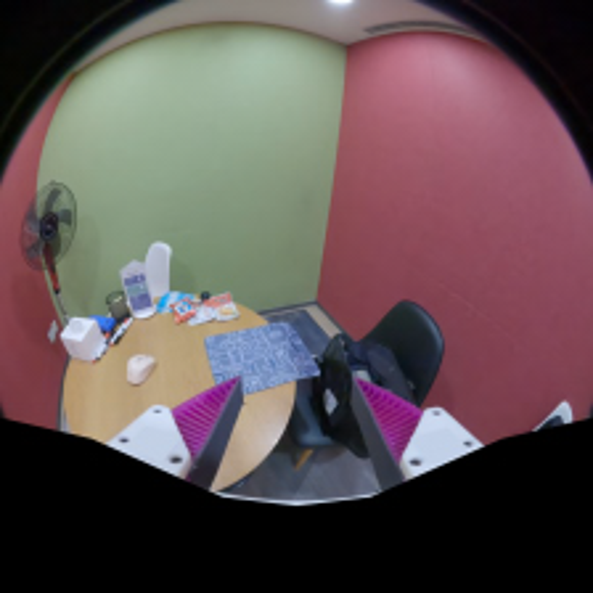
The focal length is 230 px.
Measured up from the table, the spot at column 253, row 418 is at 0 centimetres.
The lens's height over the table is 50 centimetres.
